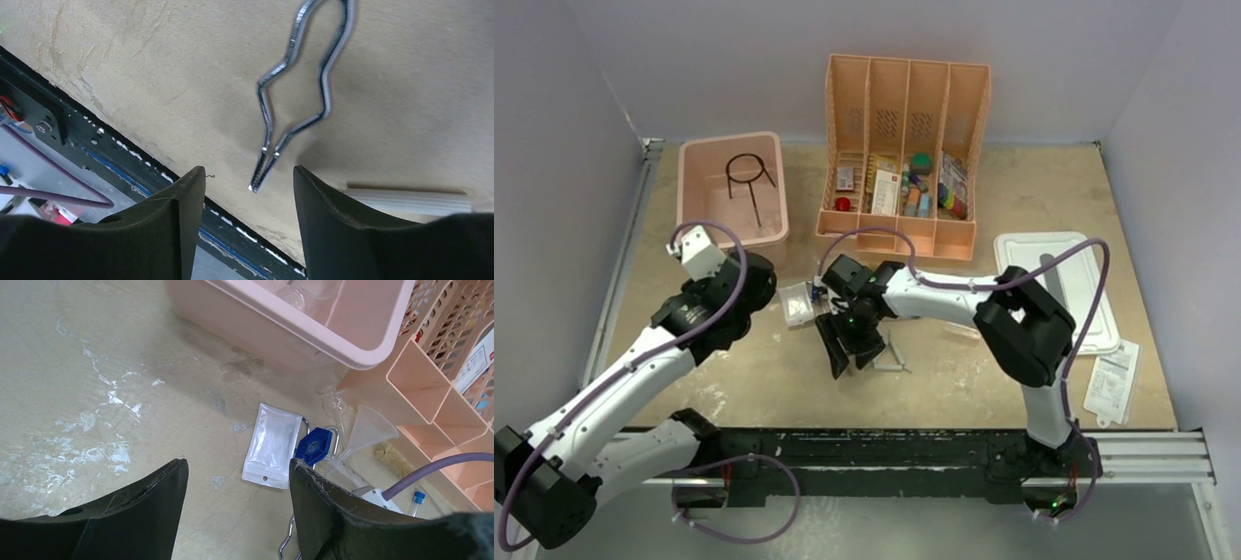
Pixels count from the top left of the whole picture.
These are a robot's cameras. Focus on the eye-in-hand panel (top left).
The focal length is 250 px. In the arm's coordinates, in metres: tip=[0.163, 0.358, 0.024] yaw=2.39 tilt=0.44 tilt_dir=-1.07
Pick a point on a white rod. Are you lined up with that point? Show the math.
White rod: pixel (407, 201)
Going straight down, the gripper lands at: (258, 153)
Error right in the picture ≈ 0.084 m
Error up in the picture ≈ 0.008 m (measured parallel to the ground, though from here the point appears below the landing spot)
Picture right, in the arm's axes = (cos(yaw), sin(yaw)) = (cos(2.39), sin(2.39)) = (-0.731, 0.683)
Picture up, in the arm's axes = (-sin(yaw), cos(yaw)) = (-0.683, -0.731)
Move = error right * picture right + error up * picture up = 0.084 * (-0.731, 0.683) + 0.008 * (-0.683, -0.731) = (-0.067, 0.052) m
New position = tip + move = (0.163, 0.358) + (-0.067, 0.052) = (0.096, 0.410) m
Distance to move = sqrt((-0.067)^2 + 0.052^2) = 0.085 m
Lined up (within 0.02 m)? 0.085 >= 0.02, so no
